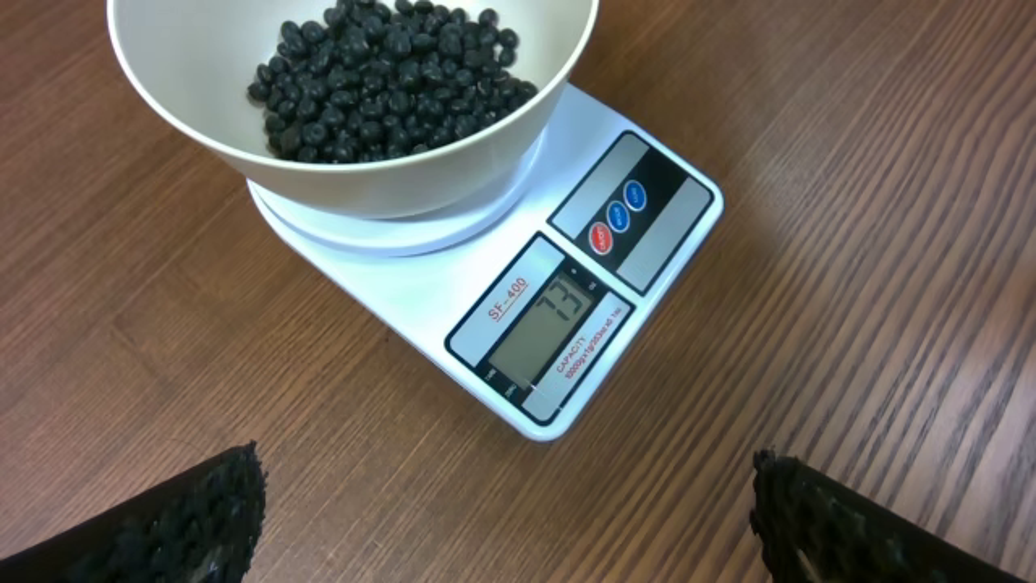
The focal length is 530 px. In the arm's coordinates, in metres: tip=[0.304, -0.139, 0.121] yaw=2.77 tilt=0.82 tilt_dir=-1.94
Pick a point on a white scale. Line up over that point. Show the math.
White scale: pixel (520, 280)
Going straight down, the gripper lands at: (517, 488)
Offset right in the picture ≈ 0.001 m
Offset up in the picture ≈ 0.085 m
Picture right, in the arm's axes = (cos(yaw), sin(yaw)) = (cos(2.77), sin(2.77)) = (-0.932, 0.363)
Picture up, in the arm's axes = (-sin(yaw), cos(yaw)) = (-0.363, -0.932)
Move = offset right * picture right + offset up * picture up = 0.001 * (-0.932, 0.363) + 0.085 * (-0.363, -0.932) = (-0.032, -0.079) m
New position = tip + move = (0.304, -0.139) + (-0.032, -0.079) = (0.272, -0.218) m
Distance to move = sqrt((-0.032)^2 + (-0.079)^2) = 0.085 m
Lined up already (within 0.02 m)? 0.085 >= 0.02, so no
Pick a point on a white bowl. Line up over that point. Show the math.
White bowl: pixel (191, 42)
Going straight down, the gripper lands at: (517, 488)
Offset right in the picture ≈ -0.130 m
Offset up in the picture ≈ 0.164 m
Picture right, in the arm's axes = (cos(yaw), sin(yaw)) = (cos(2.77), sin(2.77)) = (-0.932, 0.363)
Picture up, in the arm's axes = (-sin(yaw), cos(yaw)) = (-0.363, -0.932)
Move = offset right * picture right + offset up * picture up = -0.130 * (-0.932, 0.363) + 0.164 * (-0.363, -0.932) = (0.062, -0.200) m
New position = tip + move = (0.304, -0.139) + (0.062, -0.200) = (0.366, -0.339) m
Distance to move = sqrt(0.062^2 + (-0.200)^2) = 0.209 m
Lined up already (within 0.02 m)? 0.209 >= 0.02, so no
